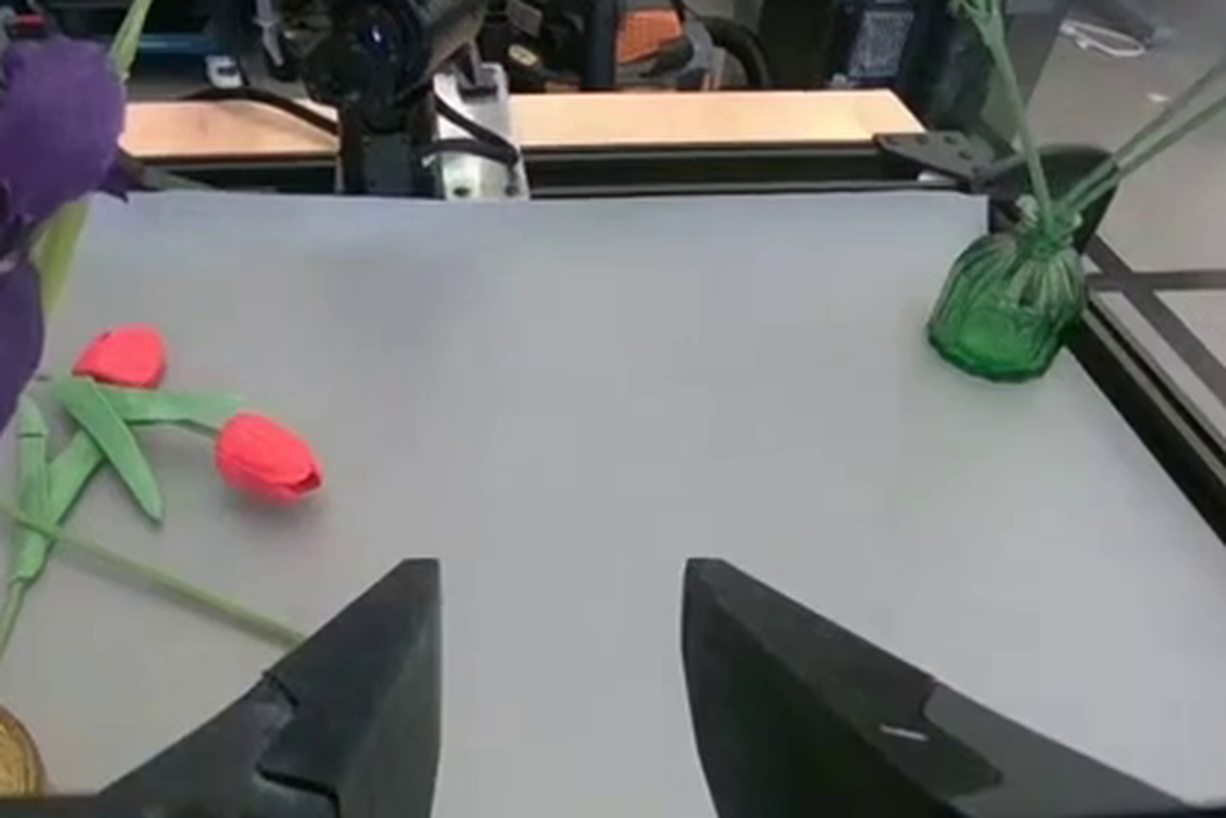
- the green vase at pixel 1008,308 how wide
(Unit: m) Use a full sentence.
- The green vase at pixel 1008,308 is roughly 0.061 m across.
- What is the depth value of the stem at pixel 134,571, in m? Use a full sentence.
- The distance from the camera to the stem at pixel 134,571 is 0.389 m.
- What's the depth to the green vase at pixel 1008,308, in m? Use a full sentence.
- From the lens, the green vase at pixel 1008,308 is about 0.469 m away.
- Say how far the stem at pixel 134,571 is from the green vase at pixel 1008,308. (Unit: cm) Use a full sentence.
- Between the stem at pixel 134,571 and the green vase at pixel 1008,308, the distance is 42.8 cm.
